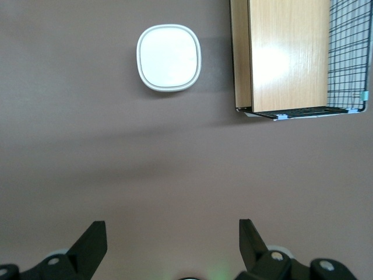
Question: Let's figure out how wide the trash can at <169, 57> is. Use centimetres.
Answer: 13 cm

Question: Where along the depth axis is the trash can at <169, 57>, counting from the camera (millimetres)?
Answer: 454 mm

